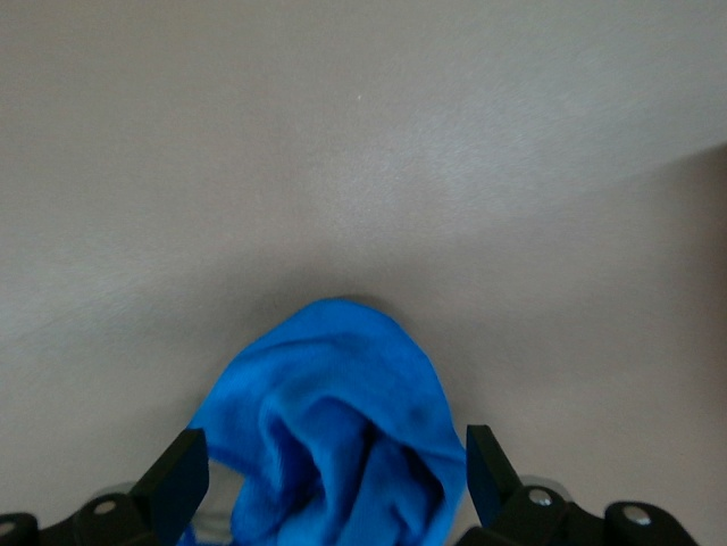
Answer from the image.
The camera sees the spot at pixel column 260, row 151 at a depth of 190mm.
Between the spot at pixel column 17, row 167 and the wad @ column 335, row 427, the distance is 181mm.
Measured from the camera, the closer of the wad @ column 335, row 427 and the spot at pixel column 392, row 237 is the wad @ column 335, row 427.
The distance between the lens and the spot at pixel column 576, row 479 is 199mm.
